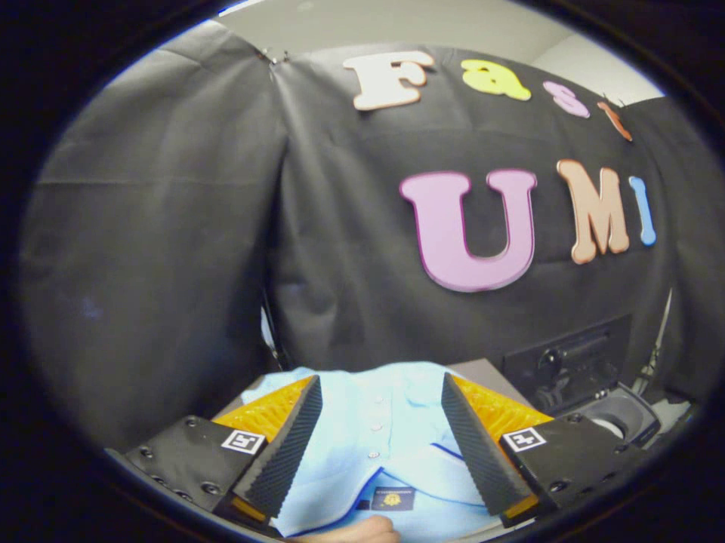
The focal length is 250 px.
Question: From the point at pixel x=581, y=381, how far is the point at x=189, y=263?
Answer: around 31.1in

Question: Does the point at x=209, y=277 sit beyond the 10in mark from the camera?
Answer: yes

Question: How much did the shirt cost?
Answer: I can't tell the shirt's price from the photo.

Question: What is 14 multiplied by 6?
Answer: 14 multiplied by 6 is 84.

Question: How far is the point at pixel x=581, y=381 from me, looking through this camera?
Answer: around 11.8in

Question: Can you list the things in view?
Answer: There is a light blue buttoned shirt, a black cloth backdrop, colourful letters, two gripper fingers, part of a hand and some dark equipment on the right.

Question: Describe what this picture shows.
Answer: A fisheye view shows a gripper with two black and orange fingers over a light blue shirt, in front of a black cloth decorated with colourful letters.

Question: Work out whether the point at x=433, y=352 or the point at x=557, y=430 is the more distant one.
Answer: the point at x=433, y=352

